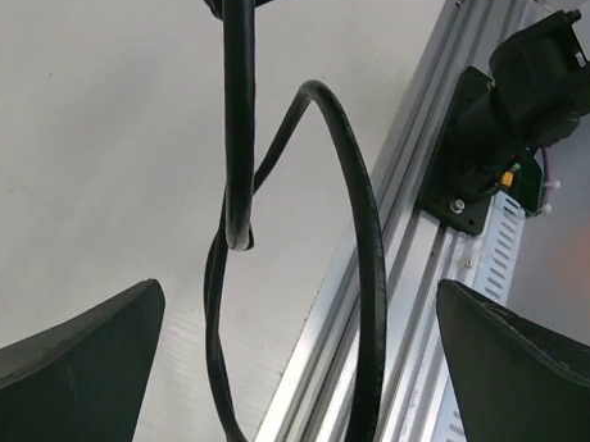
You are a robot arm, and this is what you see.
Give the depth of pixel (134, 159) relative to the camera.
Answer: 381 millimetres
Which is the far one, pixel (472, 221) or pixel (434, 30)?
Answer: pixel (434, 30)
How far back from the lens is pixel (196, 21)?
Answer: 450 millimetres
Estimate how far from the lens pixel (135, 245) is.
Answer: 357 millimetres
between pixel (446, 117) and pixel (0, 272) which is further from camera
Answer: pixel (446, 117)
Q: distance between pixel (446, 117) and pixel (472, 221)?
Answer: 113 millimetres
